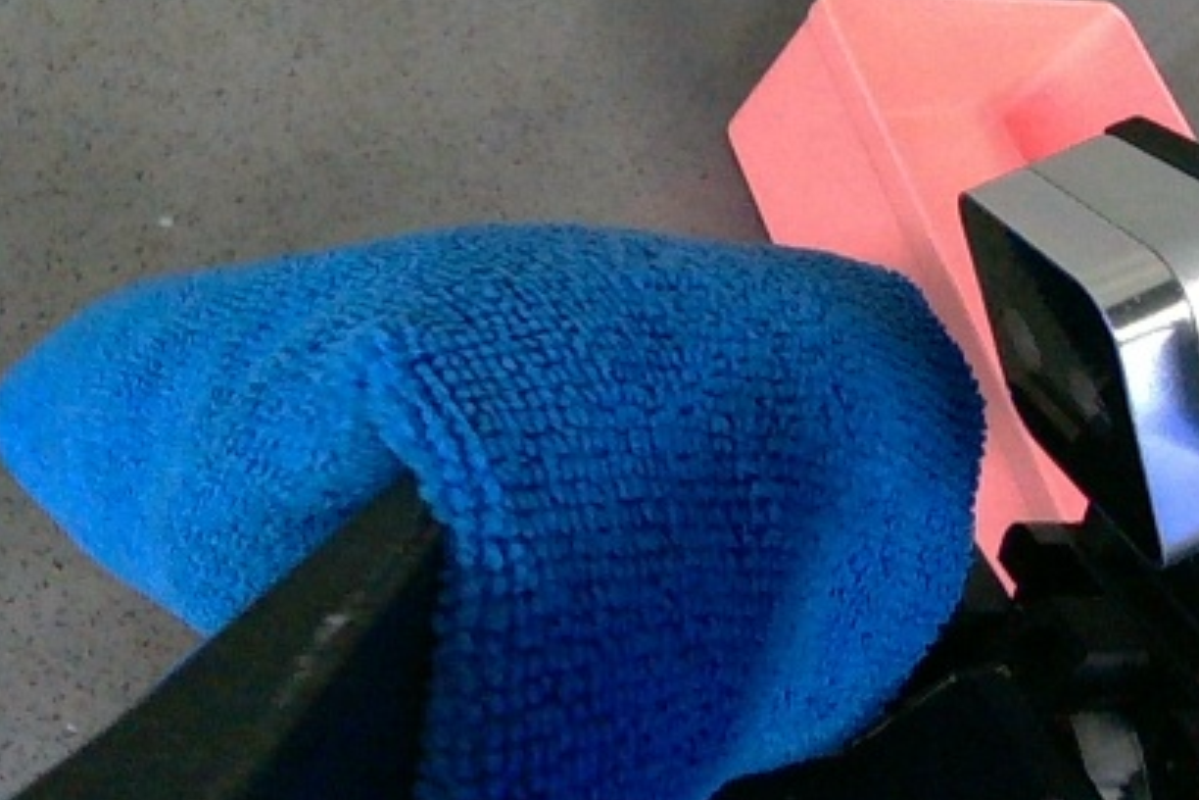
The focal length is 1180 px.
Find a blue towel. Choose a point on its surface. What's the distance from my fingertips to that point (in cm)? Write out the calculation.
Where the fingertips would meet: at (852, 480), depth ≈ 10.2 cm
Blue towel: at (695, 457), depth ≈ 10.5 cm
Ahead = object depth − fingertip depth = 10.5 − 10.2 = 0.3 cm
Right of the fingertips ≈ -1.4 cm
Down from the fingertips ≈ -0.1 cm
Straight-line distance = √(ahead² + right² + down²) = √(0.3² + (-1.4)² + (-0.1)²) = 1.4 cm
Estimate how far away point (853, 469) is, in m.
0.12
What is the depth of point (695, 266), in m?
0.12
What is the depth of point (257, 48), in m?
0.48
